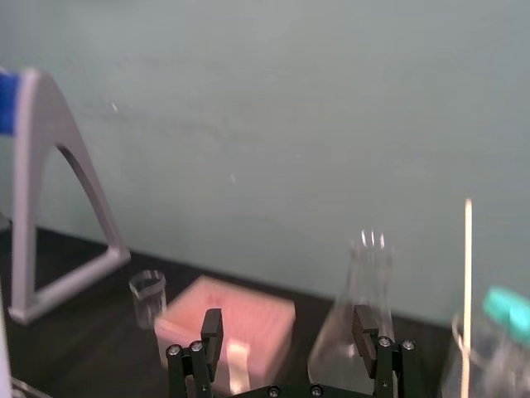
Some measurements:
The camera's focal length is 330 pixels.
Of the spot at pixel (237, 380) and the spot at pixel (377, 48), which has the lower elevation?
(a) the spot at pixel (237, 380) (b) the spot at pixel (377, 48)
a
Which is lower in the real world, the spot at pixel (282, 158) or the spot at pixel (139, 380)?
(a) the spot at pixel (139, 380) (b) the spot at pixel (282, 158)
a
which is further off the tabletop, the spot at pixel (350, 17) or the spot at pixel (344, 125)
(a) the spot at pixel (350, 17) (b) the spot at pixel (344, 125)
a
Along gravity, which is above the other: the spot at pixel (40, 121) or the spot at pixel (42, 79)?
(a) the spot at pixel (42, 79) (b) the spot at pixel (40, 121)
a
